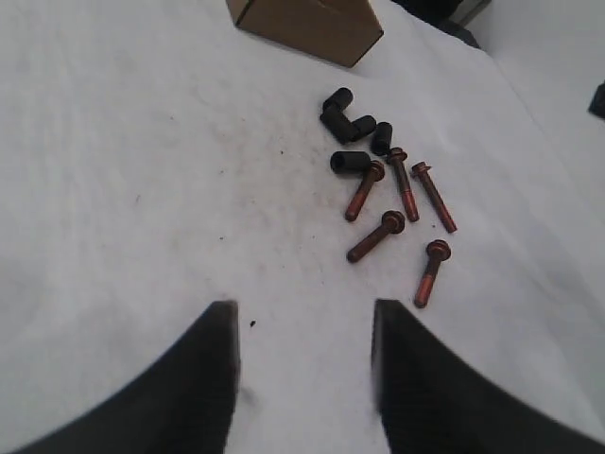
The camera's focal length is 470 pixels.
Taking pixel <197, 341> as the closer one, how much farther is the bolts at pixel <388, 222>? Roughly is fine. Tell me briefly.
Answer: Around 27 centimetres deeper.
Relative to the camera, is pixel <242, 301> nearer than pixel <521, 255>? Return a boolean.
Answer: true
Pixel <527, 195> and pixel <515, 23>: which is further from the camera? Tell me briefly.
Answer: Looks like pixel <515, 23>.
Between pixel <501, 95> and pixel <447, 178>, what's closest to the camera? Tell me briefly.
Answer: I'd say pixel <447, 178>.
Measure the straight-line distance from pixel <501, 95> to the bolts at pixel <388, 222>. Roughly is fine. Tell me briefly.
Answer: About 54 centimetres.
Tell me how far it is between pixel <515, 23> and pixel <521, 255>. Roughly is fine. Tell me briefly.
Answer: Roughly 52 centimetres.
